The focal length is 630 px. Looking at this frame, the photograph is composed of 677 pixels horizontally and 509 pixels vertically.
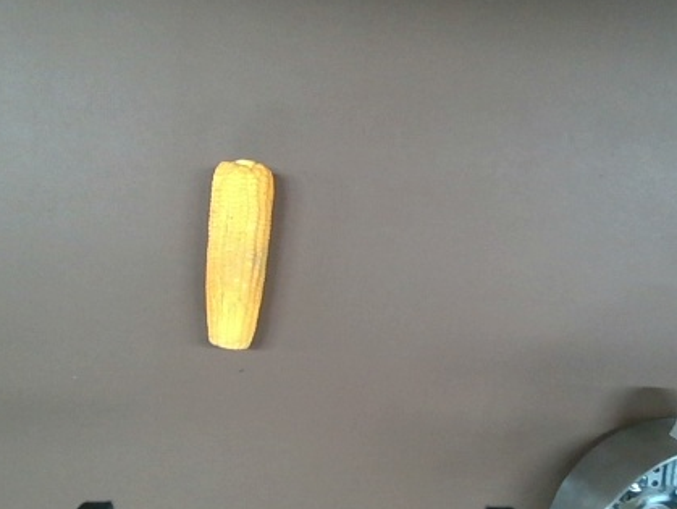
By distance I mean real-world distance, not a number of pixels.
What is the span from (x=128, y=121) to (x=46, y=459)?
308 mm

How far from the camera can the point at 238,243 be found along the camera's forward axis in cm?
50.1

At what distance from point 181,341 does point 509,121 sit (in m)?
0.345

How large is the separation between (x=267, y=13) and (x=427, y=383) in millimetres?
349

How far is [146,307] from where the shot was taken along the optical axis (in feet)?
1.792

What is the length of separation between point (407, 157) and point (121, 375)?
1.036ft

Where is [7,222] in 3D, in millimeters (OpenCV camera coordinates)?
(-282, -27, 537)

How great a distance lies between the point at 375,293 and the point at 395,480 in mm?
176

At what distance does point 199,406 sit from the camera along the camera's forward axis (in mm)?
553

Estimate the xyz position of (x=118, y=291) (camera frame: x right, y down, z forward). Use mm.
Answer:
(-191, 33, 544)

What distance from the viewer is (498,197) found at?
0.553 m

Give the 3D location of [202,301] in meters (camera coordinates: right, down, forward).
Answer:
(-0.119, 0.041, 0.548)

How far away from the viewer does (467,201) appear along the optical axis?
55.2 centimetres

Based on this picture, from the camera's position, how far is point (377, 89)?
543mm

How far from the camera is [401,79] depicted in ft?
1.783

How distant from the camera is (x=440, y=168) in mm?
549

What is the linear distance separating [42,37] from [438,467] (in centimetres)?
50.7

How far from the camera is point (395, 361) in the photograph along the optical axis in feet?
1.831
